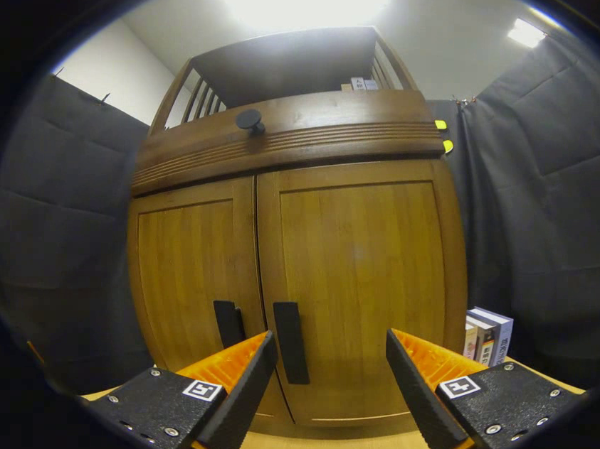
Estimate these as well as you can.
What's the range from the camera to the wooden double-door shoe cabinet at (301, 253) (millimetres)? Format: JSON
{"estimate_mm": 279}
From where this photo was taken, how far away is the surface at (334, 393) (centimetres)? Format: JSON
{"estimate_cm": 24.6}
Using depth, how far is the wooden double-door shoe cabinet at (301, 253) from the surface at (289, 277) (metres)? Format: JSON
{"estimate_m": 0.037}
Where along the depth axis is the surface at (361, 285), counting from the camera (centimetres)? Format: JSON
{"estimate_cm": 25.9}
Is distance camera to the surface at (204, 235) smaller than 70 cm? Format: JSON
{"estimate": true}
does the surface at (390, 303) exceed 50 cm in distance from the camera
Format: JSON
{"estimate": false}
